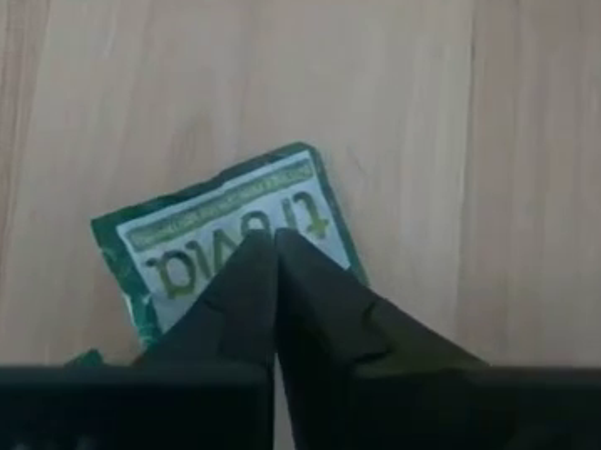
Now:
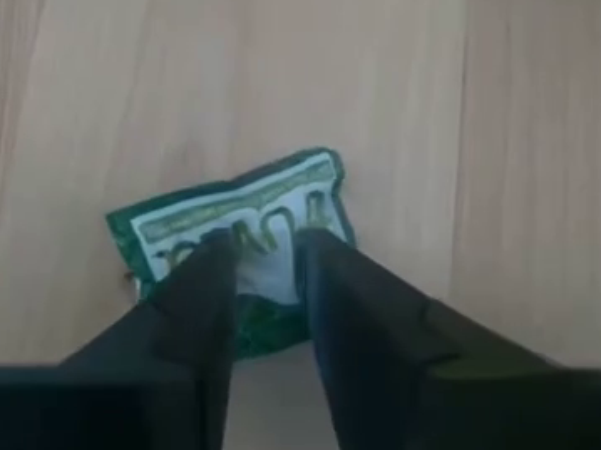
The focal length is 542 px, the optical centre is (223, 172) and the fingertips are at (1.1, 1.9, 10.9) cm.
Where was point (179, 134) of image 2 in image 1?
[187, 126]
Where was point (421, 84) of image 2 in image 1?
[427, 72]
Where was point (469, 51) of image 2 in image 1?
[477, 34]
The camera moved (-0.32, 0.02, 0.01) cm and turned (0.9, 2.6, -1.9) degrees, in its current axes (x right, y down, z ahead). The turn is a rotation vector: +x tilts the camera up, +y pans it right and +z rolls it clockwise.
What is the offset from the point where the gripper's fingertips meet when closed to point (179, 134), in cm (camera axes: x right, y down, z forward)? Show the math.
Match in image 1: (187, 126)
Lens distortion: small
With the camera's turn undone = (187, 126) rotated by (-0.9, -2.6, 1.9) degrees = (164, 133)
Parallax in x = 164 − 179 = -15 px
Pixels from centre = 164 − 223 = -59 px
Depth = (focal length × move right − pixels from centre × move ahead) ÷ parallax = (542 × (-0.32) − (-59) × 0.01) ÷ (-15) = (-173.44 − (-0.59)) ÷ (-15) = -172.85 ÷ (-15) = 11.5 cm
Right of the camera = (x − centre x) × depth ÷ focal length = (179 − 223) × 11.5 ÷ 542 = -0.9 cm
Down from the camera = (y − centre y) × depth ÷ focal length = (134 − 172) × 11.5 ÷ 542 = -0.8 cm
Offset = (right, down, depth) − fingertips = (-0.9, -0.8, 11.5) − (1.1, 1.9, 10.9) = (-2.0, -2.7, 0.6) cm
Between the fingers? no
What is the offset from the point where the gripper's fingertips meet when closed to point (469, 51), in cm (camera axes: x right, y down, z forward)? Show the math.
Match in image 1: (477, 34)
Lens distortion: small
With the camera's turn undone = (477, 34) rotated by (-0.9, -2.6, 1.9) degrees = (451, 54)
Parallax in x = 451 − 469 = -18 px
Pixels from centre = 451 − 223 = 228 px
Depth = (focal length × move right − pixels from centre × move ahead) ÷ parallax = (542 × (-0.32) − 228 × 0.01) ÷ (-18) = (-173.44 − 2.28) ÷ (-18) = -175.72 ÷ (-18) = 9.8 cm
Right of the camera = (x − centre x) × depth ÷ focal length = (469 − 223) × 9.8 ÷ 542 = 4.4 cm
Down from the camera = (y − centre y) × depth ÷ focal length = (51 − 172) × 9.8 ÷ 542 = -2.2 cm
Offset = (right, down, depth) − fingertips = (4.4, -2.2, 9.8) − (1.1, 1.9, 10.9) = (3.3, -4.1, -1.1) cm
Between the fingers? no
